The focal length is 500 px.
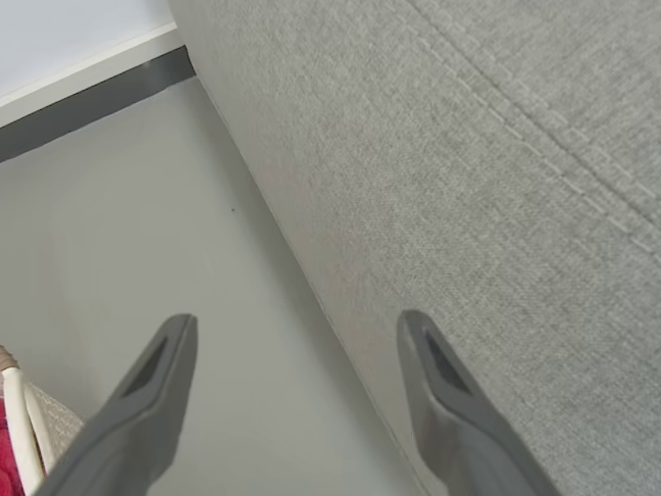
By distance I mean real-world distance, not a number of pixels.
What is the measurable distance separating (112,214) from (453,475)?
495 millimetres

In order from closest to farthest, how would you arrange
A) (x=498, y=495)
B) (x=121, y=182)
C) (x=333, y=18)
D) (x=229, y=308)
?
(x=498, y=495)
(x=333, y=18)
(x=229, y=308)
(x=121, y=182)

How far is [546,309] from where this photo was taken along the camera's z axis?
0.395 ft

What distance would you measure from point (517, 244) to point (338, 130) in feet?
0.252

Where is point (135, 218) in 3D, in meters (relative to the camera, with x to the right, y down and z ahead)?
(-0.195, -0.029, 0.496)

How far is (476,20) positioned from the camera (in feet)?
0.427

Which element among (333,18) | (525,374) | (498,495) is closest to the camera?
(498,495)

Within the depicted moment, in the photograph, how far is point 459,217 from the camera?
0.442 ft

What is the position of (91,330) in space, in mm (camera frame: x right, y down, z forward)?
(-217, 75, 444)

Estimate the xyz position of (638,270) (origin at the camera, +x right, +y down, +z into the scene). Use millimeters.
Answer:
(64, 5, 105)

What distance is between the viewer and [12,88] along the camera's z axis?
20.08 inches

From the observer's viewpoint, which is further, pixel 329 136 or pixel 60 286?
pixel 60 286

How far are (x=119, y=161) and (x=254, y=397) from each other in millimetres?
309

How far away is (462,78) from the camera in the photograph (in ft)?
0.431

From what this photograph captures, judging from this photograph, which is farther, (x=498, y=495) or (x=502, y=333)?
(x=502, y=333)

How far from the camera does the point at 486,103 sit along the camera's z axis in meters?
0.127

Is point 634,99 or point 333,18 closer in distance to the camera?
point 634,99

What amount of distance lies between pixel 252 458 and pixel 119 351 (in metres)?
0.155

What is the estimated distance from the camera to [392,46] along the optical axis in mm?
148

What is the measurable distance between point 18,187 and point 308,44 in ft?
1.646

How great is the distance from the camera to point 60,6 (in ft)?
1.568

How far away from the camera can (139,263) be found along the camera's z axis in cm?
46.9

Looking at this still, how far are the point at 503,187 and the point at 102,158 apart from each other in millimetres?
520
